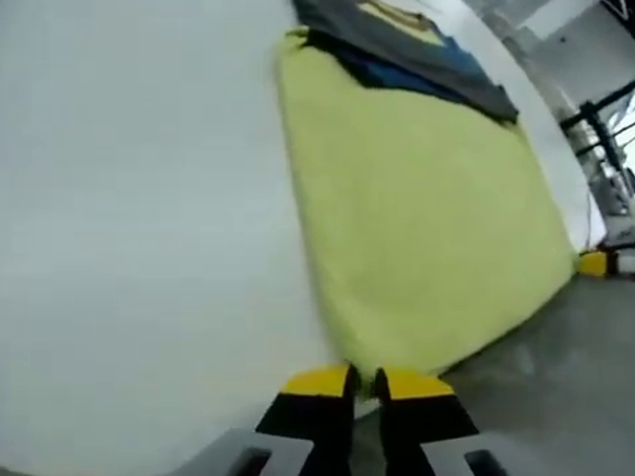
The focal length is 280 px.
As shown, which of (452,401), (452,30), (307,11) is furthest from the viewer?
(452,30)

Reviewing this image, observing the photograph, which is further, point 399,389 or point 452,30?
point 452,30

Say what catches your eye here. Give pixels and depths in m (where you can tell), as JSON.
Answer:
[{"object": "folded dark shirt", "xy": [399, 42], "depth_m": 0.253}, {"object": "yellow template", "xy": [426, 213], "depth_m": 0.169}, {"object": "grey garment", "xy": [580, 374]}]

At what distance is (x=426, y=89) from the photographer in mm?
228

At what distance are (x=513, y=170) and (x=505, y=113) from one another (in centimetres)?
10.2

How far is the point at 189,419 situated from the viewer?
87 millimetres

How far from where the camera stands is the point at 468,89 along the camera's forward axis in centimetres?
27.3

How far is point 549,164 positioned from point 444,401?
482 mm

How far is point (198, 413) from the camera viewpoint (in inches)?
3.51

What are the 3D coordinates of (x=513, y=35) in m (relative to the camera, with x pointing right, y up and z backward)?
(2.286, 2.605, -2.228)

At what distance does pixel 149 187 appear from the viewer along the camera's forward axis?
113 millimetres

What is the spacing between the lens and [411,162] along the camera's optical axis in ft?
0.58

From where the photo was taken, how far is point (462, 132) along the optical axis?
0.23 m

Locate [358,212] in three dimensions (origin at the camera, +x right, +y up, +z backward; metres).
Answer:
(0.021, 0.013, -0.147)

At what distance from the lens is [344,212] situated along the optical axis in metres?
0.14

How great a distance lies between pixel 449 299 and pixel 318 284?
0.276 ft

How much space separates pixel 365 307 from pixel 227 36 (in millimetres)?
205

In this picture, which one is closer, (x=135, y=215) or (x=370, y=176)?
(x=135, y=215)
